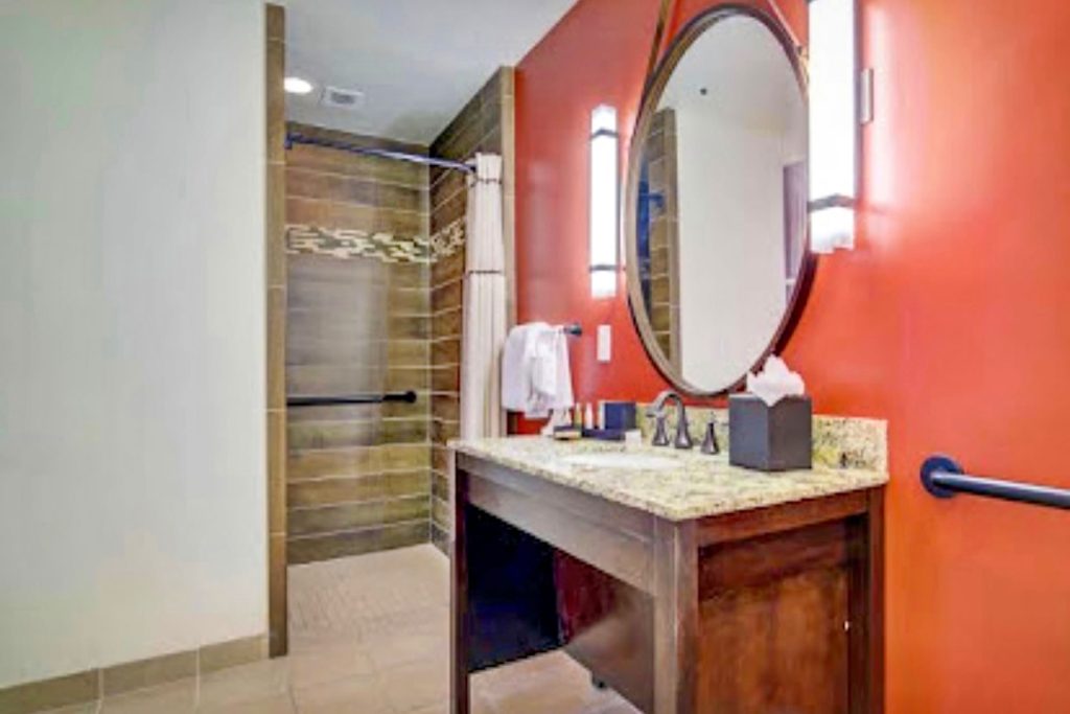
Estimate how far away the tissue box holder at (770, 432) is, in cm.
134.1
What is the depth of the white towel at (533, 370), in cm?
243.0
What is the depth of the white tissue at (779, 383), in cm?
134.1
